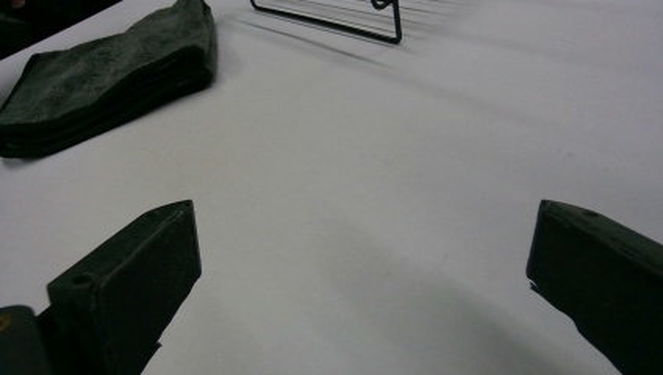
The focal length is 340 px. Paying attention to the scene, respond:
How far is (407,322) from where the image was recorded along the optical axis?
131mm

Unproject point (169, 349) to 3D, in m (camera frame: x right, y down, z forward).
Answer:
(-0.070, 0.070, 0.146)

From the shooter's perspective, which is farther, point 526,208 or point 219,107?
point 219,107

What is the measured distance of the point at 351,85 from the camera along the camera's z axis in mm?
237

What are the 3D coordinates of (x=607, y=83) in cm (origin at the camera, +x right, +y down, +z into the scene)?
(15.0, -5.6, 18.3)

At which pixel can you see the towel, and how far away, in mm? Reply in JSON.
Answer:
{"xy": [110, 71], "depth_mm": 298}

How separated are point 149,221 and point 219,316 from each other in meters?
0.09

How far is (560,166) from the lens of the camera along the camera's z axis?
0.517ft

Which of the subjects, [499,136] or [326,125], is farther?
[326,125]

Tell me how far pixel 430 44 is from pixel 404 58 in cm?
2.3

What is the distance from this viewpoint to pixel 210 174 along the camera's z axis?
213 millimetres

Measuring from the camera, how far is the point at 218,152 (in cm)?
22.5

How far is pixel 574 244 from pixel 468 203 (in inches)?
3.28

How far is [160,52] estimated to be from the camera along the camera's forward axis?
288 millimetres

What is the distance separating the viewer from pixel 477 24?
249 mm

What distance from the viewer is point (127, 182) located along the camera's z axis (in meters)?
0.23

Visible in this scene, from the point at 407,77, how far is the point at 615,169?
12.7cm

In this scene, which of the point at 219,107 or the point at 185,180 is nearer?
the point at 185,180
